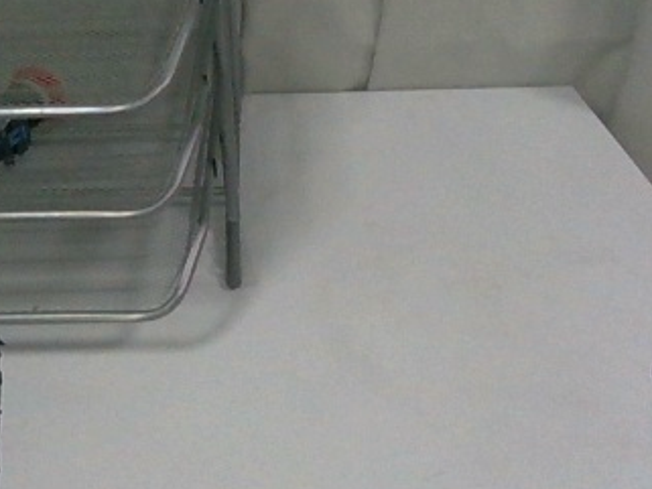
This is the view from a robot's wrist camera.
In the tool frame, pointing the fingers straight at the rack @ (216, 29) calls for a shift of 1.9 cm to the left and 10.5 cm down.
